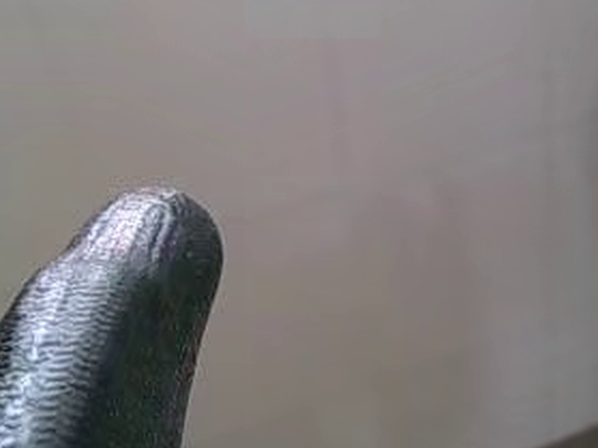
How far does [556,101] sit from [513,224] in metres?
0.127

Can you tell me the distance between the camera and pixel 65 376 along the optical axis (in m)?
0.069

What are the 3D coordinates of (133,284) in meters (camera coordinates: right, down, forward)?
(-0.015, 0.005, 0.082)

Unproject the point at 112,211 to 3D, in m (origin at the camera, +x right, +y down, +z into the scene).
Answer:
(-0.020, -0.002, 0.099)

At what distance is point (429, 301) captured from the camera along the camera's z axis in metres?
0.835

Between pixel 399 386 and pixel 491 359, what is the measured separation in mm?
104

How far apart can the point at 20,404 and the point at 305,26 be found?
0.582 m

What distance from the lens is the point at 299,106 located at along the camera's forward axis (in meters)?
0.667

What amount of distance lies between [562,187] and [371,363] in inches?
9.82

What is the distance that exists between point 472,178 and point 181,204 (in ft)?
2.285

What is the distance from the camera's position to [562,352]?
941 millimetres

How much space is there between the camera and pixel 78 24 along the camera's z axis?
0.578 meters

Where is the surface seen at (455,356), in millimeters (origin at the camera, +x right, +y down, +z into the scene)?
(159, 134, 890)

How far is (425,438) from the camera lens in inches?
37.35

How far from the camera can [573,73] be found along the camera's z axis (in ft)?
2.443

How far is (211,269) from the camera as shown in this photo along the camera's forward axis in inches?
4.06

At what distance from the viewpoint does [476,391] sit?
0.931 meters
